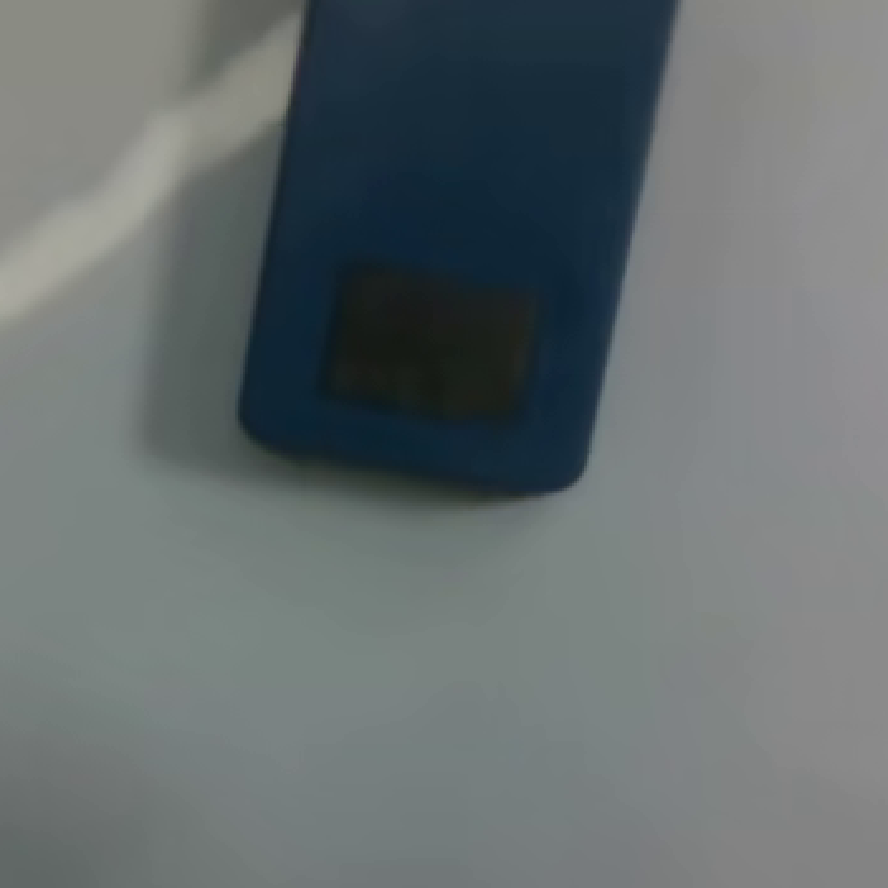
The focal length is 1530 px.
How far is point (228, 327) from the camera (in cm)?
24.5
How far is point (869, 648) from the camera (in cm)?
25.8
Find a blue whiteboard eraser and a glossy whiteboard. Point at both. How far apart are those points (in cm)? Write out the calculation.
Blue whiteboard eraser: pixel (464, 218), depth ≈ 22.4 cm
Glossy whiteboard: pixel (3, 671), depth ≈ 24.6 cm
Offset across the image ≈ 9.8 cm
Depth offset = 24.6 - 22.4 = 2.2 cm
Total distance = √(offset across the image² + depth offset²) = √(9.8² + 2.2²) = 10.0 cm
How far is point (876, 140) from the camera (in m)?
0.254
